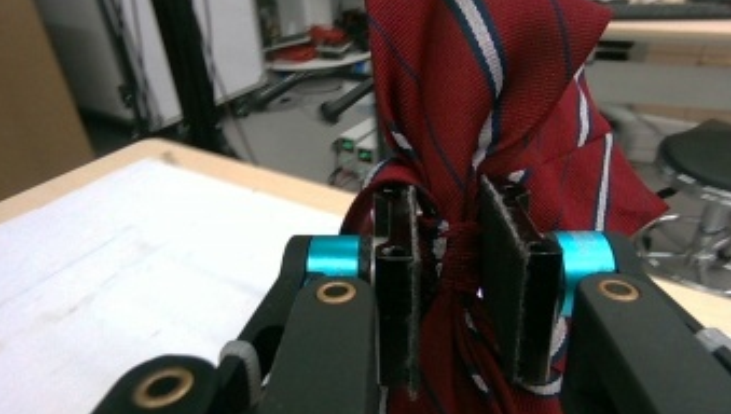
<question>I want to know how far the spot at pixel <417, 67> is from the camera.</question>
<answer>9.8 centimeters</answer>
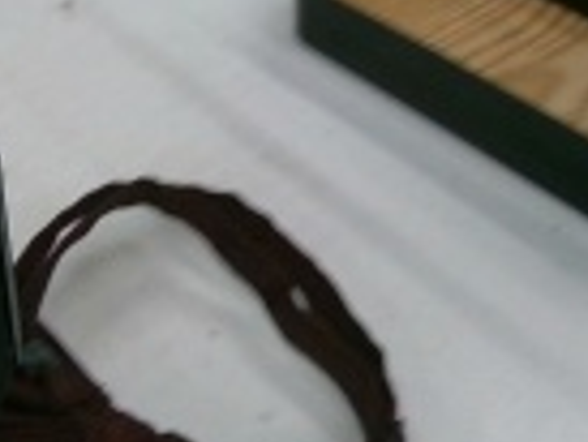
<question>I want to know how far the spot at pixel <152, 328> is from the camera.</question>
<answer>27.1 centimeters</answer>
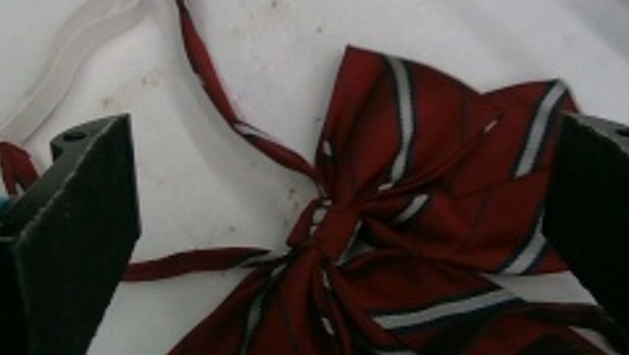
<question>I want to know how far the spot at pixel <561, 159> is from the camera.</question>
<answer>10.0 centimeters</answer>
